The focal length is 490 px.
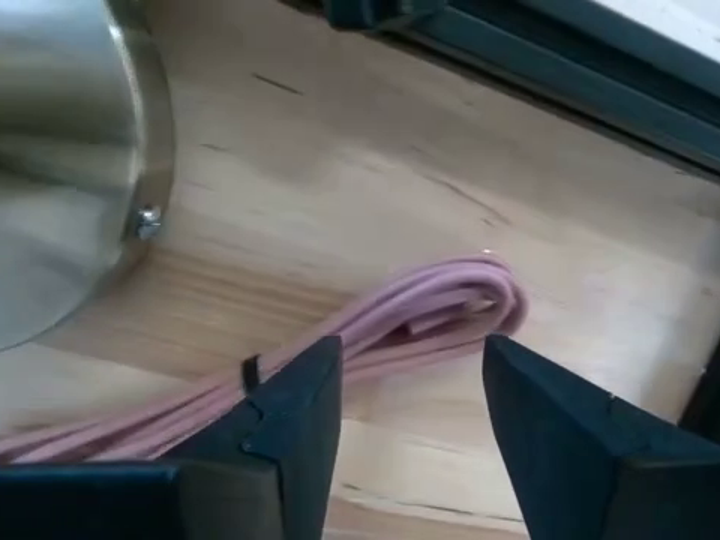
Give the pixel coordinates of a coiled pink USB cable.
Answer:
(401, 318)

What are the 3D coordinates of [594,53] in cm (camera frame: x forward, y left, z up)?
(10.7, -5.3, 4.9)

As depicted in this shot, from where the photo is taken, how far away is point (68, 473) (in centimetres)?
3.5

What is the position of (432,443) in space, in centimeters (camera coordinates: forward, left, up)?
(14.8, -2.2, -5.3)

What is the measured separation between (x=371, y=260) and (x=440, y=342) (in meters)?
0.029

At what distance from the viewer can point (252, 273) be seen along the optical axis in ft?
0.425

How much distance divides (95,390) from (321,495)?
0.260 ft

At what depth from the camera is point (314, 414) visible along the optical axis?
0.076 meters

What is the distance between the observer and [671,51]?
107 millimetres

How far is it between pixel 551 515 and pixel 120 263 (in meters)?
0.098

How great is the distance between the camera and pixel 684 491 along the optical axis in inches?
1.83

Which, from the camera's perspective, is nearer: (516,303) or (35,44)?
(35,44)

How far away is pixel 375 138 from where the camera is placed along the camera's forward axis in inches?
4.98

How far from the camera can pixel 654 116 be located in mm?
111

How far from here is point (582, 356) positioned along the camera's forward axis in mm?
146

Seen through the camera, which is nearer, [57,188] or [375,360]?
[57,188]

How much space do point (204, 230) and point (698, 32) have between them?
13.9cm

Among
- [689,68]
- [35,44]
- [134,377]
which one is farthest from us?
[134,377]
